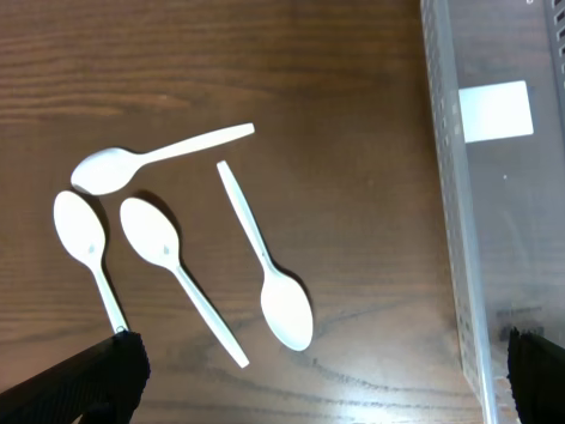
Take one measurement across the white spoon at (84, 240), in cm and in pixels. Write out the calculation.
True size ≈ 12.7 cm
Endpoints: (61, 192), (127, 325)
Size in the image = √((127 - 61)² + (325 - 192)²) = 148 px
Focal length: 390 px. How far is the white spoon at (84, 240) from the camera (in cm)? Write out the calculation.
Distance = focal length × true size / size in the image = 390 × 12.7 / 148 = 33.5 cm
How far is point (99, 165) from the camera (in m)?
0.335
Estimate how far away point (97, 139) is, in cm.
33.9
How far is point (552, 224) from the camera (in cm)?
31.4
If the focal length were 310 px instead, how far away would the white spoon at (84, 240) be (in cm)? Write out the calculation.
Distance = focal length × true size / size in the image = 310 × 12.7 / 148 = 26.6 cm
